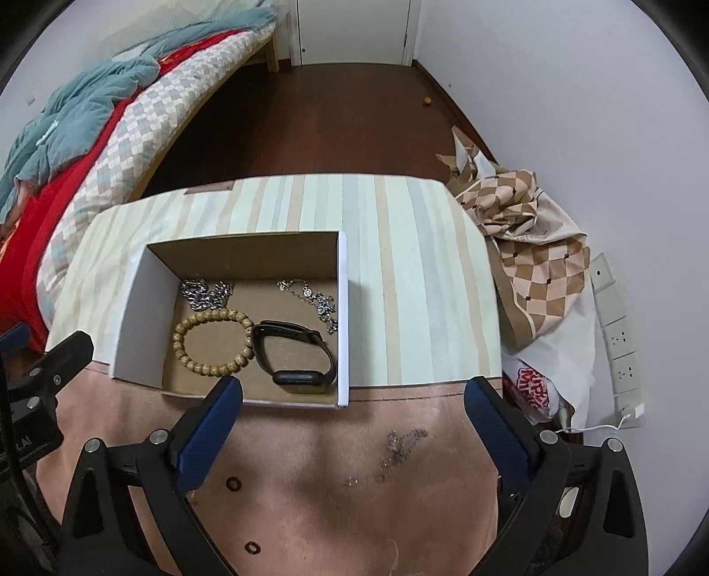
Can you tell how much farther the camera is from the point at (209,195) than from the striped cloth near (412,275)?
Depth difference is 38 millimeters.
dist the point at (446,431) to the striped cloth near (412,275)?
Roughly 142 millimeters in a straight line.
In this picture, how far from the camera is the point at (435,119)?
Close to 1125 millimeters.
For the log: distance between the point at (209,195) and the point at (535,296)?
It's about 636 millimeters.
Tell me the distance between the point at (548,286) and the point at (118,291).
It's about 770 millimeters.
